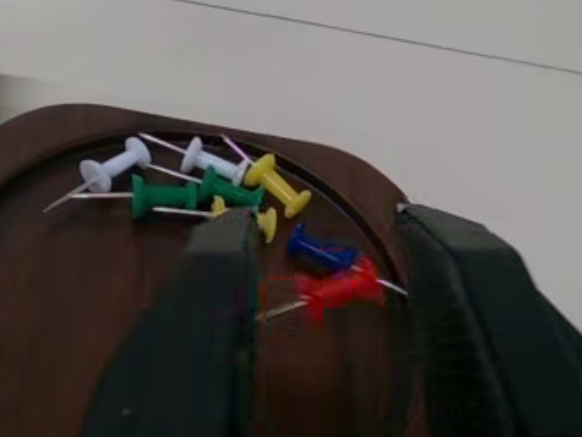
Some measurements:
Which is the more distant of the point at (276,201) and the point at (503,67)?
the point at (503,67)

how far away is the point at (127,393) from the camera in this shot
64 mm

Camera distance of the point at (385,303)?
140 mm

